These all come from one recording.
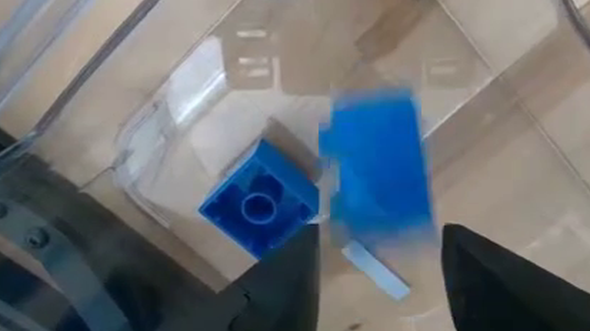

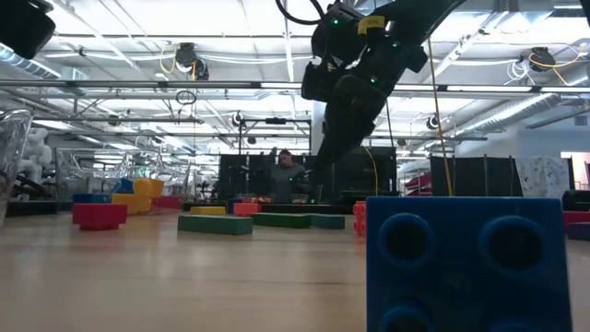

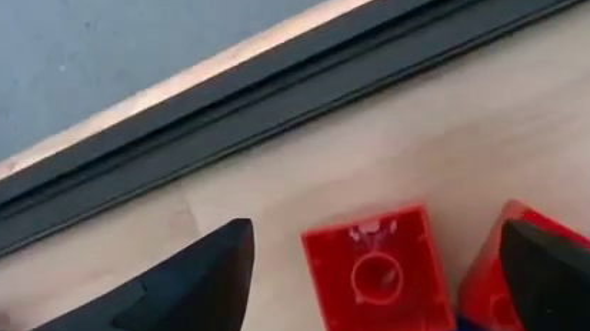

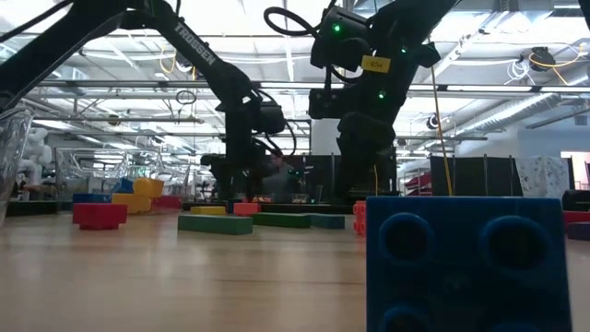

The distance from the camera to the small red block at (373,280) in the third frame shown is 11.5 centimetres.
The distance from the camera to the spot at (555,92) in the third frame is 12.0 centimetres.
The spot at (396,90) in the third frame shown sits 13.1 centimetres from the camera.
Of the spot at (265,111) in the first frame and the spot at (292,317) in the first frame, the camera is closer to the spot at (292,317) in the first frame.
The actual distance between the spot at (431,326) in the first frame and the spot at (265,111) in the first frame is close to 13.0 centimetres.
